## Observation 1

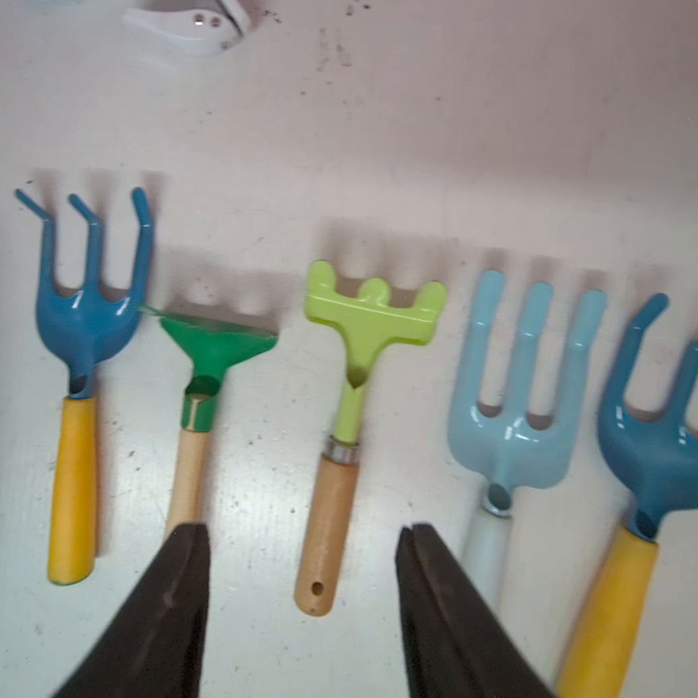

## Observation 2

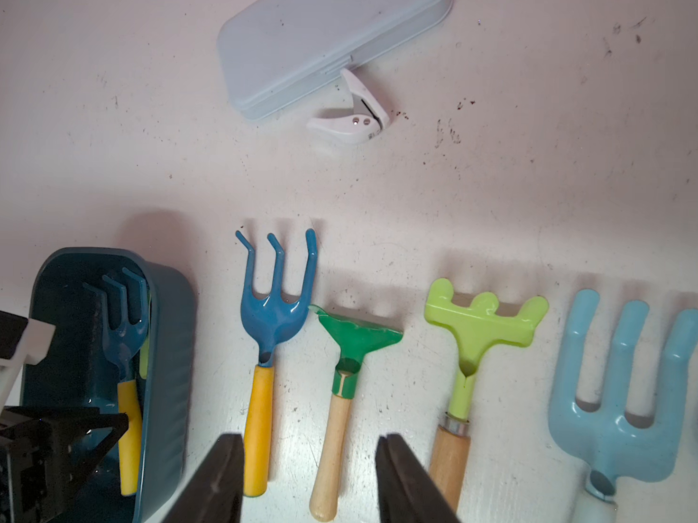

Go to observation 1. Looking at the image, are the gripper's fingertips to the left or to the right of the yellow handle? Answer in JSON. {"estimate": "left"}
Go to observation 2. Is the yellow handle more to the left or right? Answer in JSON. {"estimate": "left"}
